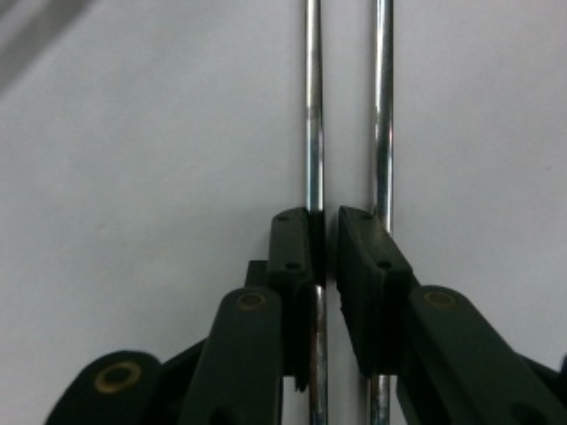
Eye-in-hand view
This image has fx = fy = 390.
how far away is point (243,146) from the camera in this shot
0.105 m, roughly.
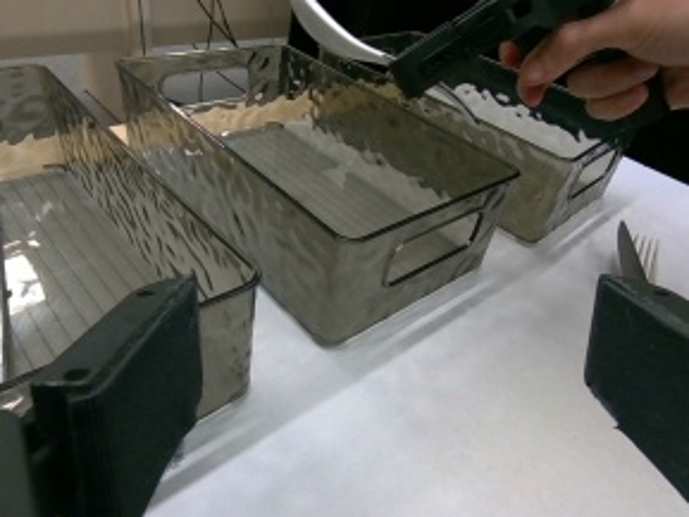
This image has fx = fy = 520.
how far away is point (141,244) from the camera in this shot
0.317 m, roughly.
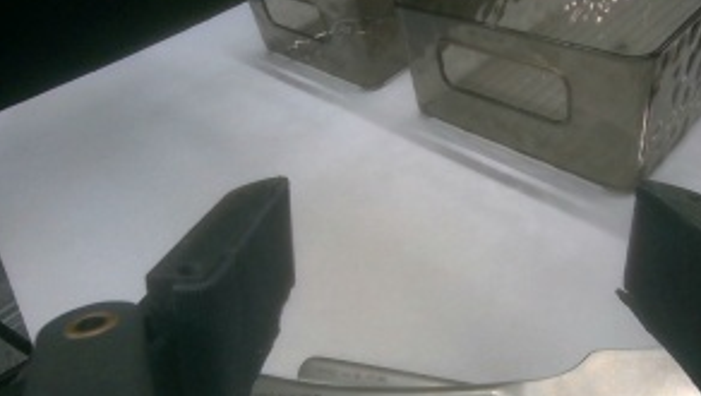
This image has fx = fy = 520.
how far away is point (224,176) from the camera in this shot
0.344 m, roughly.
